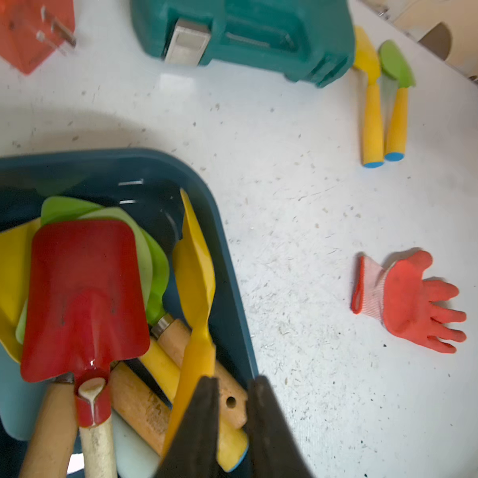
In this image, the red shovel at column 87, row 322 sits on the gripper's left.
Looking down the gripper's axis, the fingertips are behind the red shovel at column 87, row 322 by 57 millimetres.
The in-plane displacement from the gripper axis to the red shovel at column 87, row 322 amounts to 87 millimetres left and 25 millimetres down.
